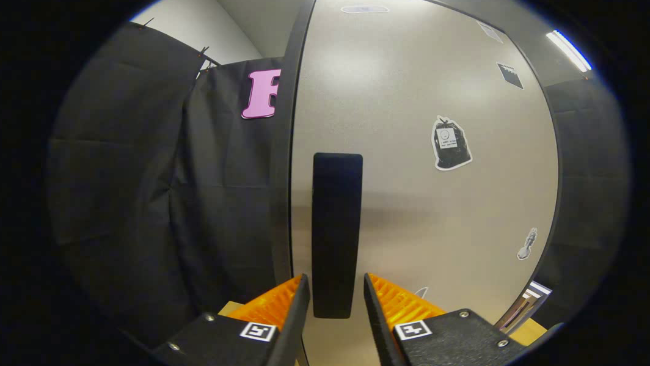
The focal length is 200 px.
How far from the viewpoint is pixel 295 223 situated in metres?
0.14

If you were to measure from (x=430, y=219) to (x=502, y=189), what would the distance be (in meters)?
0.09

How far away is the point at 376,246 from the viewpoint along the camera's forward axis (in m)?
0.14

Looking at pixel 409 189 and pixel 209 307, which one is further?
pixel 209 307

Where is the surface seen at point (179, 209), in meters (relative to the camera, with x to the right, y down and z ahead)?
(-0.602, 0.114, 0.659)

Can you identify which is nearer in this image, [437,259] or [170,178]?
[437,259]

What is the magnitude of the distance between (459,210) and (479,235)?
0.152 ft

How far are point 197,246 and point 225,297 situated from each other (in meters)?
0.27

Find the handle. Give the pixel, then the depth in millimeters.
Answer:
(337, 231), 139 millimeters

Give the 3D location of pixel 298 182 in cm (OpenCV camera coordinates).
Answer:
(-1.8, -0.1, 13.7)

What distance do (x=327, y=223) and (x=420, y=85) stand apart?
146 millimetres

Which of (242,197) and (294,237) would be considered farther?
(242,197)

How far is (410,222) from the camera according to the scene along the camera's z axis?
0.455ft

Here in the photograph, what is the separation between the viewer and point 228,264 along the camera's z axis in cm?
65.5

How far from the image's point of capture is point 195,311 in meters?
0.57

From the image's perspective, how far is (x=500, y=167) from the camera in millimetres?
134

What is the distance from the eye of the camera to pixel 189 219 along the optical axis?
0.66 meters

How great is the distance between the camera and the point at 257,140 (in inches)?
31.25
